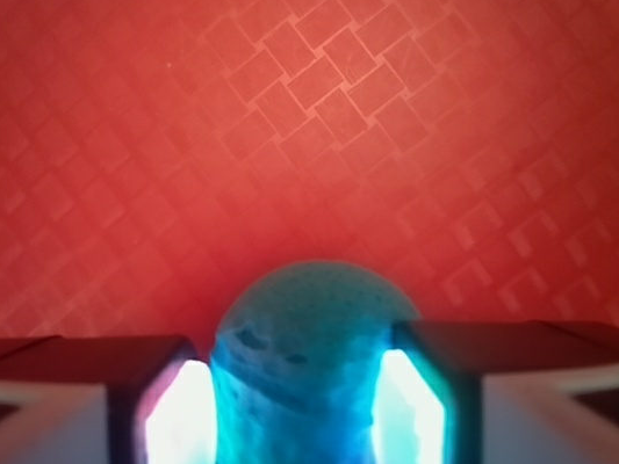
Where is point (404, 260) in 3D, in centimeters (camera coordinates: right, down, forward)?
(2.2, 0.6, 8.9)

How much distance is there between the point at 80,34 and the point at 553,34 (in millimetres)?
109

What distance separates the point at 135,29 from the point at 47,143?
0.114 ft

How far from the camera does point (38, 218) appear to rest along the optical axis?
3.43 inches

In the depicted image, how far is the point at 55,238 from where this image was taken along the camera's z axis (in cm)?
8.8

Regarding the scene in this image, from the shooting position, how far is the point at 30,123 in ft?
0.278

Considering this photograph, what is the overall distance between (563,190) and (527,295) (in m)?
0.025

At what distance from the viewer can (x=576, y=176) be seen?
0.286ft

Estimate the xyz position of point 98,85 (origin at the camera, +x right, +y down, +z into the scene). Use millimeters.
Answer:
(-50, -35, 84)

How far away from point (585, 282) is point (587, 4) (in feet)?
0.210

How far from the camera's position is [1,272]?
88mm

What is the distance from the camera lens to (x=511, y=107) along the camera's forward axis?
3.38 inches

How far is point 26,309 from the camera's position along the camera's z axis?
8.9 centimetres

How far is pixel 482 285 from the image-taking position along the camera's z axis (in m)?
0.090

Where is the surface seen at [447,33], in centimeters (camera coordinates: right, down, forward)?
(3.1, -4.4, 8.4)

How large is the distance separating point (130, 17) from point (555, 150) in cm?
10.2

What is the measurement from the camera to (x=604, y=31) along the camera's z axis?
8.4 centimetres
